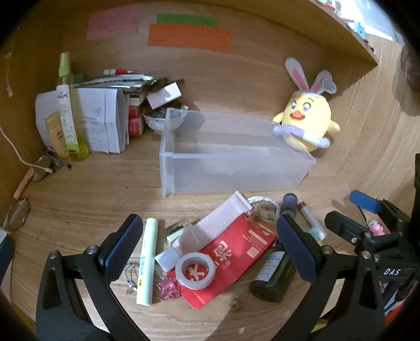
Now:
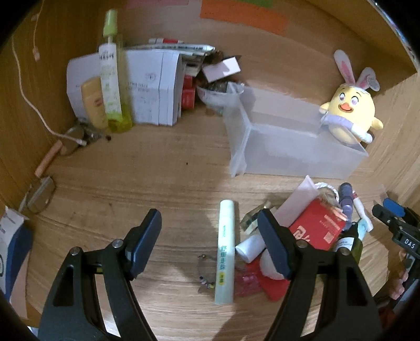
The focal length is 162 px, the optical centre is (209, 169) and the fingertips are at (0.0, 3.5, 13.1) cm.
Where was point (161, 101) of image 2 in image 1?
[108, 133]
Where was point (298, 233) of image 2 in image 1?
[221, 247]
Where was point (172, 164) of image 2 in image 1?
[115, 188]
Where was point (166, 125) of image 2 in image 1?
[115, 153]
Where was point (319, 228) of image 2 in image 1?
[242, 243]
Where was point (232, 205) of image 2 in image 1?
[155, 223]
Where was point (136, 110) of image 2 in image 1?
[90, 141]
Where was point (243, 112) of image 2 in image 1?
[163, 140]
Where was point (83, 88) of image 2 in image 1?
[47, 122]
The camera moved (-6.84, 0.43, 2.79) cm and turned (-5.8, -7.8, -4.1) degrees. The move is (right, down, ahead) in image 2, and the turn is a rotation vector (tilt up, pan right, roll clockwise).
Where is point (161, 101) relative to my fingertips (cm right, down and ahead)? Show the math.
Same point in image 1: (108, 133)
Lens distortion: too large to triangulate
Depth ≈ 24.1 cm
Right of the camera ≈ -8.0 cm
Down from the camera ≈ -11.2 cm
From the fingertips = (right, down, depth) − fingertips = (-8.0, -11.2, 24.1) − (0.0, 3.5, 13.1) = (-8.0, -14.7, 11.0) cm
Would the fingertips close on that exact spot? no
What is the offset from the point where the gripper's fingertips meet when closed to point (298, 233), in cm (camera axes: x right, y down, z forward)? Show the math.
Same point in image 1: (221, 247)
Lens distortion: too large to triangulate
Depth ≈ 15.0 cm
Right of the camera ≈ 9.9 cm
Down from the camera ≈ 7.1 cm
From the fingertips = (right, down, depth) − fingertips = (9.9, 7.1, 15.0) − (0.0, 3.5, 13.1) = (9.9, 3.6, 1.9) cm
Would the fingertips close on that exact spot? no
